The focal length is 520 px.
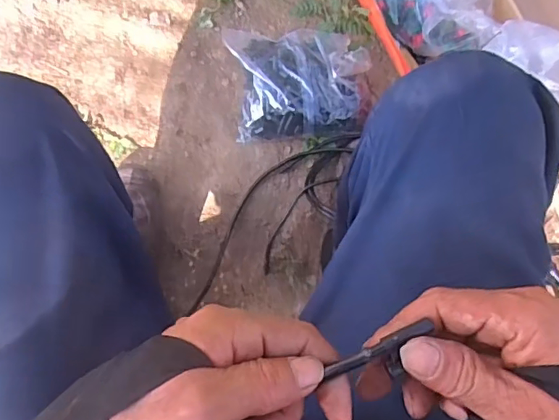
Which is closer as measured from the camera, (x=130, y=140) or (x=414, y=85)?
(x=414, y=85)

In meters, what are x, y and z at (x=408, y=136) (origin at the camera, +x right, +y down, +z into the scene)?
(0.080, -0.045, 0.325)

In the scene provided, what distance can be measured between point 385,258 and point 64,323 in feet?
0.661

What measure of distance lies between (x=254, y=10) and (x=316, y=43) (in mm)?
136

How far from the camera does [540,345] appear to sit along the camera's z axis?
0.734 feet

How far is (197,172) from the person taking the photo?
2.638 ft

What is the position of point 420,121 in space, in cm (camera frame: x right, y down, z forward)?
(8.6, -5.4, 32.0)

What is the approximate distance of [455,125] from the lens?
31.4 cm

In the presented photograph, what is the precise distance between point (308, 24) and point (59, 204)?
0.639m

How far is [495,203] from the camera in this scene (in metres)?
0.313

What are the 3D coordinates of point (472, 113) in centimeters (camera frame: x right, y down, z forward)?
(11.5, -5.8, 31.3)

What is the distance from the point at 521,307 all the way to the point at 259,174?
59.8 cm

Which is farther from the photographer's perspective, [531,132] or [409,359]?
[531,132]

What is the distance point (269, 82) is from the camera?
76.8cm

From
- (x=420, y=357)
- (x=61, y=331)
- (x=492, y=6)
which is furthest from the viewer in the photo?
(x=492, y=6)

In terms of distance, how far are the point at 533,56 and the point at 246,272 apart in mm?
495

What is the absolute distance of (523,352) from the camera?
0.228 m

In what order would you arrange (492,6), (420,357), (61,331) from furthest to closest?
1. (492,6)
2. (61,331)
3. (420,357)

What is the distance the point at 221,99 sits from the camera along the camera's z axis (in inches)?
32.16

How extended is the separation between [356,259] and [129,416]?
0.649ft

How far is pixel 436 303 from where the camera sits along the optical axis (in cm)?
24.3

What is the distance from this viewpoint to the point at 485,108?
31.3cm

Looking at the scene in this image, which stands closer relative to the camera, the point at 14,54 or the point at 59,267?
the point at 59,267
